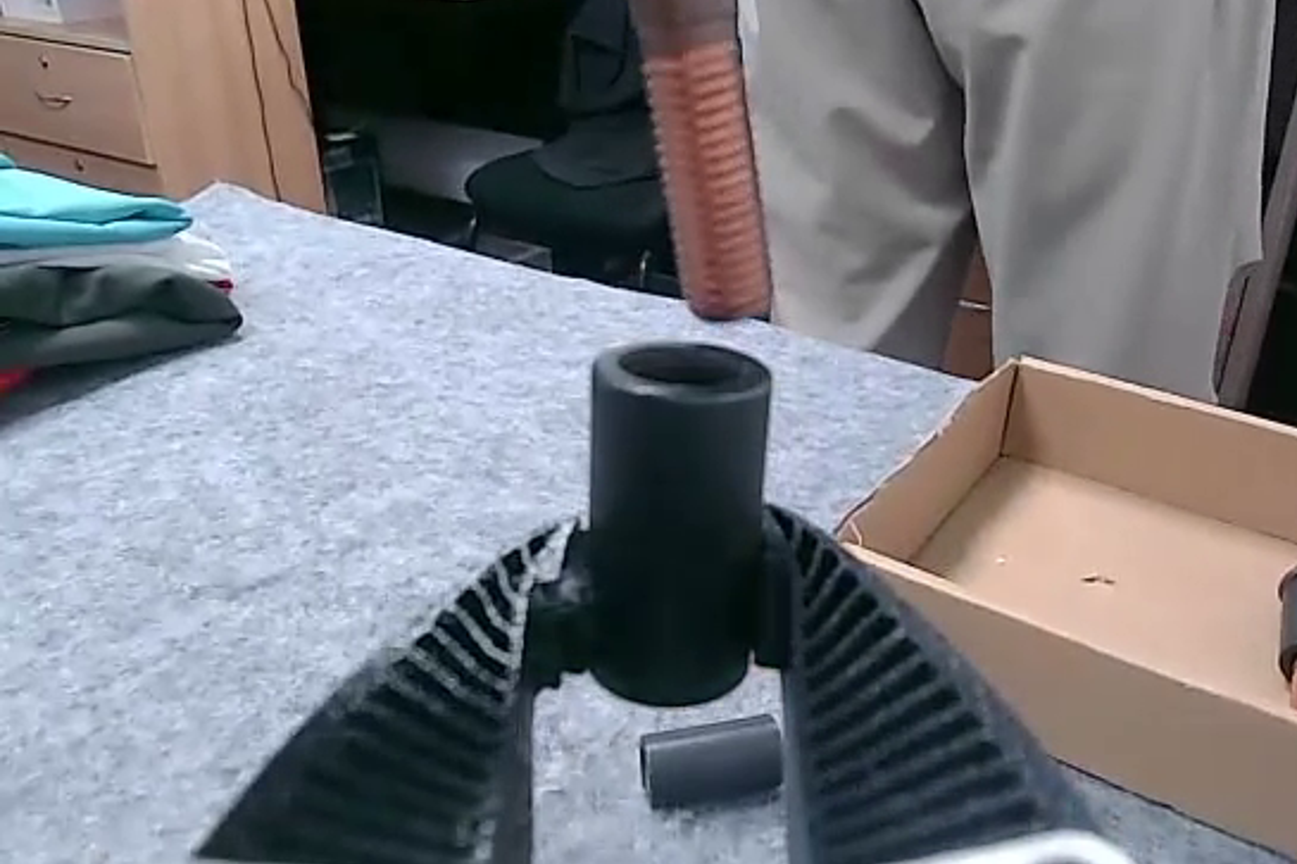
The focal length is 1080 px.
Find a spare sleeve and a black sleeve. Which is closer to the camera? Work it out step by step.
Spare sleeve: pixel (710, 760), depth ≈ 26.0 cm
Black sleeve: pixel (679, 520), depth ≈ 12.0 cm
Comparison: 12.0 < 26.0
Answer: black sleeve
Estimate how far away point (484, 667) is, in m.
0.106
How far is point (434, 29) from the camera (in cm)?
229.4
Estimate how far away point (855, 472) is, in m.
0.401
